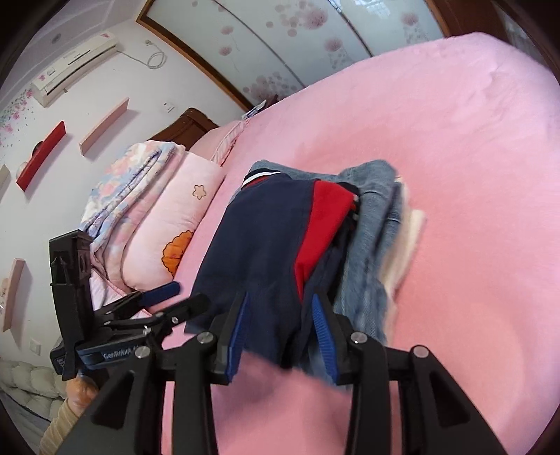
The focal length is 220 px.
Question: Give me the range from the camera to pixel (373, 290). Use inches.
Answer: It's 6.7in away.

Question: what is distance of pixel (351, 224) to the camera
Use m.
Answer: 0.186m, roughly.

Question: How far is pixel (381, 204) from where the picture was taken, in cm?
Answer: I'd estimate 18.0cm.

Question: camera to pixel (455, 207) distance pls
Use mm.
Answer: The camera is 221mm from pixel (455, 207).

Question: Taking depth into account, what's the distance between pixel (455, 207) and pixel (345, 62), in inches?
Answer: It's about 68.5in.

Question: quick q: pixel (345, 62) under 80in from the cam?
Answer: Yep.

